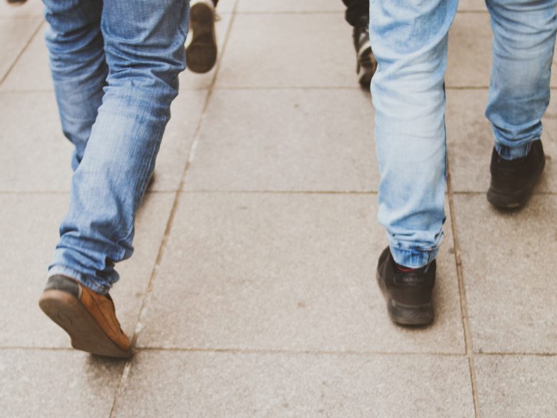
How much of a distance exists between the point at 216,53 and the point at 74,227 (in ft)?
5.46

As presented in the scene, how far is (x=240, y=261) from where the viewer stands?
2370 millimetres

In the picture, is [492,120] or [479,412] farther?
[492,120]

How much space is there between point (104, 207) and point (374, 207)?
1147 mm

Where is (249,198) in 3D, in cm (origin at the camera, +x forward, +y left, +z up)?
(264, 12, 4)

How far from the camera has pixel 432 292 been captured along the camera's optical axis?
2.12m

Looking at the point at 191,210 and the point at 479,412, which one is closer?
the point at 479,412

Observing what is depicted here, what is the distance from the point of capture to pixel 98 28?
2111 millimetres

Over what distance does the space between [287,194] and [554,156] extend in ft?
3.63

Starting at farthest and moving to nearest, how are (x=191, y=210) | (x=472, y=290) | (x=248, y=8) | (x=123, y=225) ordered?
(x=248, y=8) > (x=191, y=210) > (x=472, y=290) > (x=123, y=225)

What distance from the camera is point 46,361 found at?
2090 mm

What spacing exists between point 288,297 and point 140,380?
0.55 meters

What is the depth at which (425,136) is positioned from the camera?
1742mm

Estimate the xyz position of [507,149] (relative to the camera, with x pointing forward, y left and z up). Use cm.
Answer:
(234, -81, 21)

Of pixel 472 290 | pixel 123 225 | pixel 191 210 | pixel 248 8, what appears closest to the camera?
pixel 123 225

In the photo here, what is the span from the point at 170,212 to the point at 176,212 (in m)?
0.02

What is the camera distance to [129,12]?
1745 millimetres

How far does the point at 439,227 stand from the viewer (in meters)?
1.92

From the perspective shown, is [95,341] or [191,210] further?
[191,210]

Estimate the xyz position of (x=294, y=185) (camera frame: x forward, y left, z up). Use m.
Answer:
(2.68, -0.06, 0.09)

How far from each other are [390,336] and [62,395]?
1.03m

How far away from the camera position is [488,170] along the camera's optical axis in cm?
268

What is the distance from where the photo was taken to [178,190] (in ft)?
8.85
